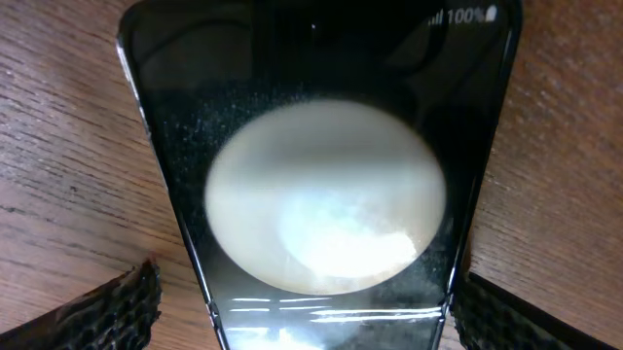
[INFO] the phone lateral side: left
